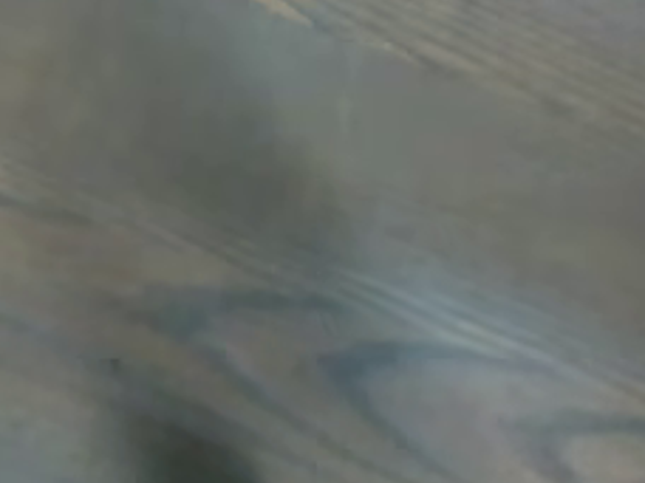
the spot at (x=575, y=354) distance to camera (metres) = 0.53
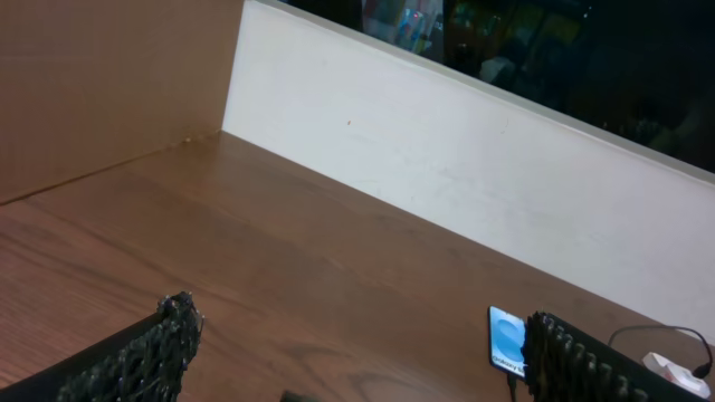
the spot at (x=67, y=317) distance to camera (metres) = 0.43
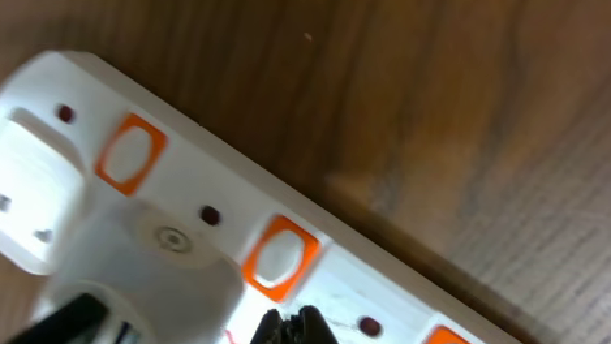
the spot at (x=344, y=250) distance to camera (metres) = 0.12
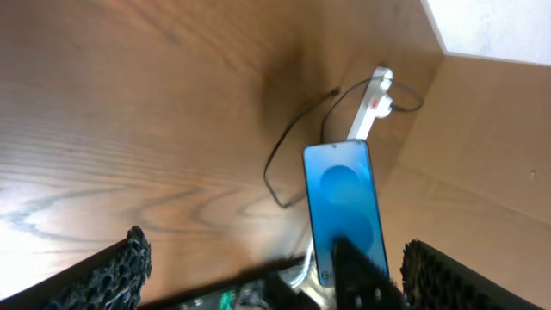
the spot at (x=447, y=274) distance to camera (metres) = 0.08
